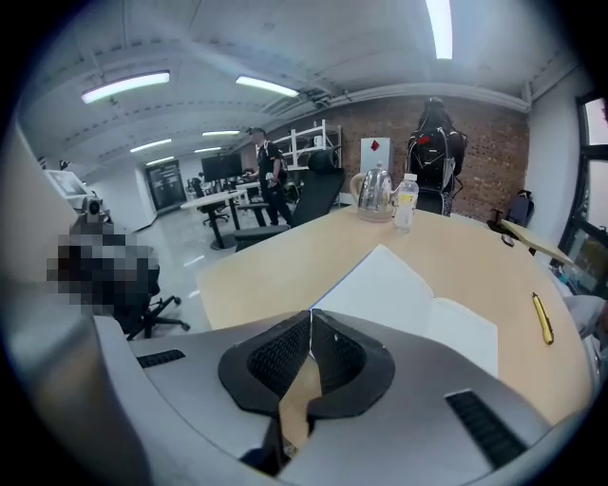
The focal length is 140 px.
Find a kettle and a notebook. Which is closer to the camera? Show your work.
Kettle: at (374, 196), depth ≈ 51.8 cm
Notebook: at (421, 311), depth ≈ 17.6 cm
Comparison: 17.6 < 51.8
Answer: notebook
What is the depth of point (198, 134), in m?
3.390
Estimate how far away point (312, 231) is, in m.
0.490
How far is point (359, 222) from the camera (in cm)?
54.4
